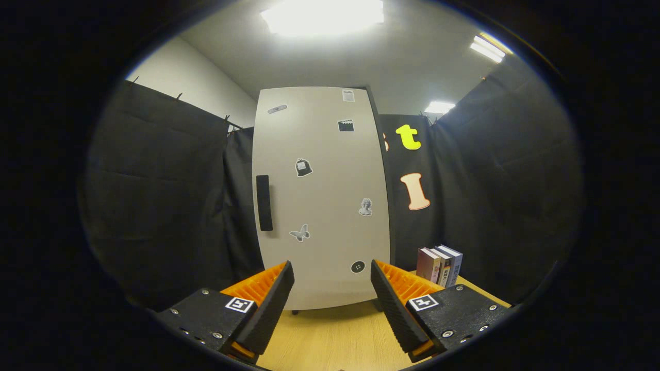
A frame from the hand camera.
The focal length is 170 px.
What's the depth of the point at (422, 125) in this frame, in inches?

47.6 inches or so.

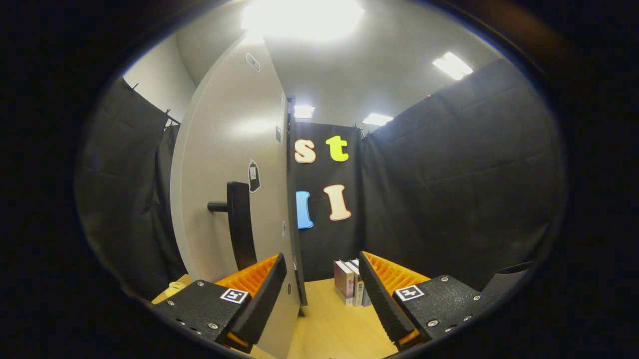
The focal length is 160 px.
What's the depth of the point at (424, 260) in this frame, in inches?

27.1 inches or so.

